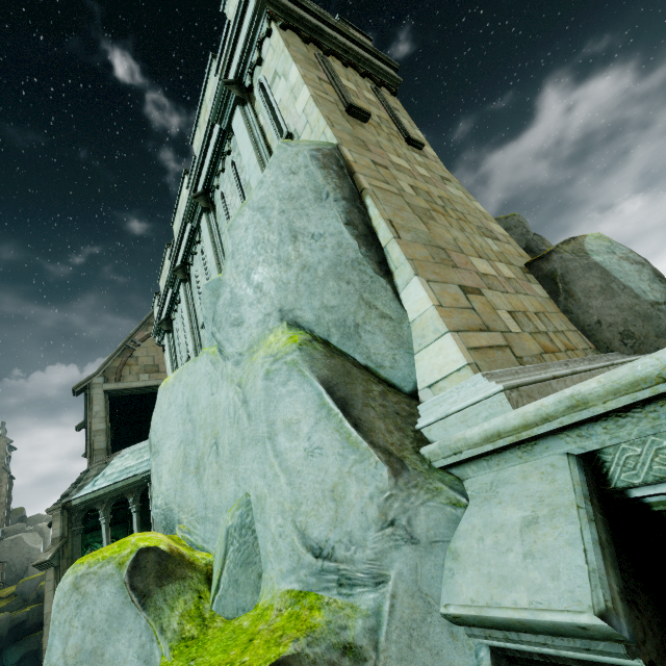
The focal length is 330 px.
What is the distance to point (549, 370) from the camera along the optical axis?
2.95 metres

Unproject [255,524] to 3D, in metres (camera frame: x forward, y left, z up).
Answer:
(2.88, 0.67, -1.66)

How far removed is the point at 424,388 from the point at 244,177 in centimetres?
682

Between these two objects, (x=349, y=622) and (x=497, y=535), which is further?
(x=349, y=622)

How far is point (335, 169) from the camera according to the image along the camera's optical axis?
4.22 meters

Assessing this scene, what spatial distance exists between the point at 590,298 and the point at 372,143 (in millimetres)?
4331

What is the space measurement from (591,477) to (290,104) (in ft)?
22.4

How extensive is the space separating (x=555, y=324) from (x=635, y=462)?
11.3 feet

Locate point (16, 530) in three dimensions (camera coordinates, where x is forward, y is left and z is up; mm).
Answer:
(47188, 44902, -27944)

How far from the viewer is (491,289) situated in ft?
13.9

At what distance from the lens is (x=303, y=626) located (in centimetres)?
205

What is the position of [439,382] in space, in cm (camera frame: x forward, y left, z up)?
(308, -99, -46)

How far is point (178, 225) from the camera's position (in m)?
12.2

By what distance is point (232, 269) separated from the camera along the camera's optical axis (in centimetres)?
450

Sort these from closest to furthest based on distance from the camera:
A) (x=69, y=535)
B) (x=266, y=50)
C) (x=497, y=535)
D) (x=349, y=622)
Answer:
(x=497, y=535)
(x=349, y=622)
(x=266, y=50)
(x=69, y=535)

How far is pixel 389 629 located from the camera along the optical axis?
2.01 m

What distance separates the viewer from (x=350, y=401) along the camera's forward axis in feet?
9.25

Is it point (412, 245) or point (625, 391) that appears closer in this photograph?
point (625, 391)

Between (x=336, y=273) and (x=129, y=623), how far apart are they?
3.49 metres

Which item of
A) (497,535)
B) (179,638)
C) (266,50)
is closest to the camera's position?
(497,535)

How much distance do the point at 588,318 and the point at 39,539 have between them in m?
70.7

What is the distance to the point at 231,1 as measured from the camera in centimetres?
773

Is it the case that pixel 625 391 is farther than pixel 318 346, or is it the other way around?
pixel 318 346
